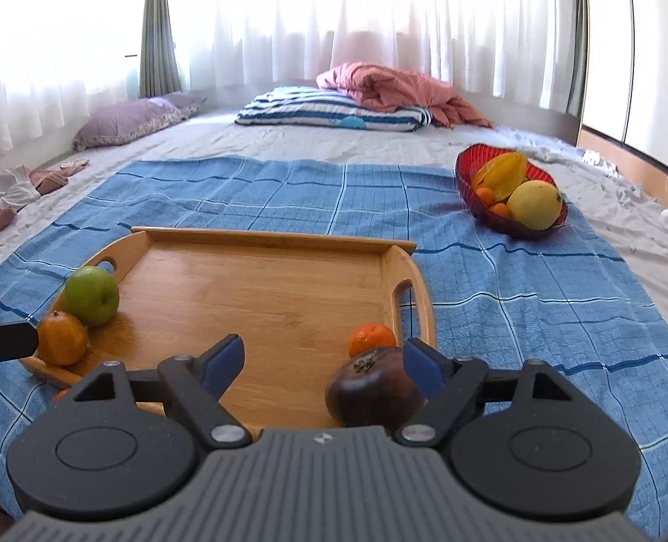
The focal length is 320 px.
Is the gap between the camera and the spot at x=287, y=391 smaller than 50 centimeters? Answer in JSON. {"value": true}
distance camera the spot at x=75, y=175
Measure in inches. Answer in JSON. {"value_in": 29.7}
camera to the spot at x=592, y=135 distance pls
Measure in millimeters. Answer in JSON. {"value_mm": 1104}
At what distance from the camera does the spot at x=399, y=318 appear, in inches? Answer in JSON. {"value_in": 11.4}
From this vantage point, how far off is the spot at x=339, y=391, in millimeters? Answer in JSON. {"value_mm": 188}
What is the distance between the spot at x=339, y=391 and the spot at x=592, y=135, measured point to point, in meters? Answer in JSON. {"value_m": 1.707}
